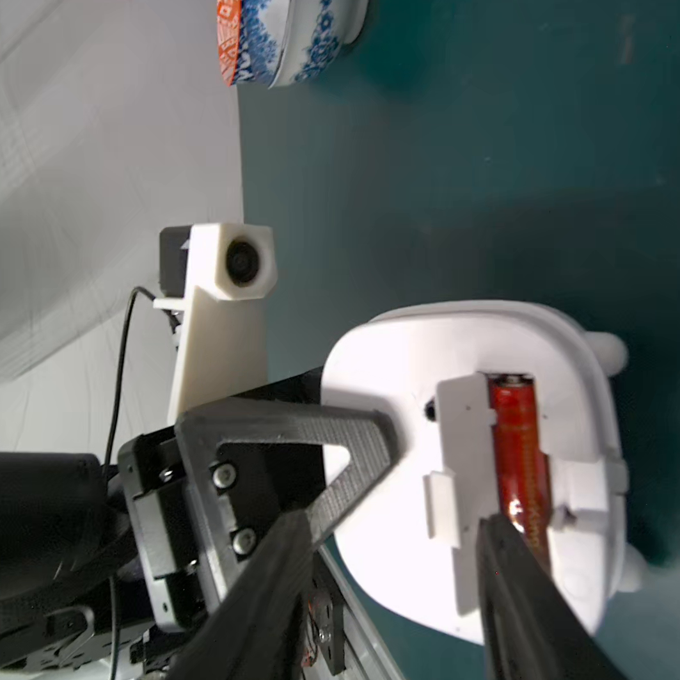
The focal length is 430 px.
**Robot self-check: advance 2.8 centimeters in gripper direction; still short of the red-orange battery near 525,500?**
No.

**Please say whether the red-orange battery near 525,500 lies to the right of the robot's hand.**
Yes.

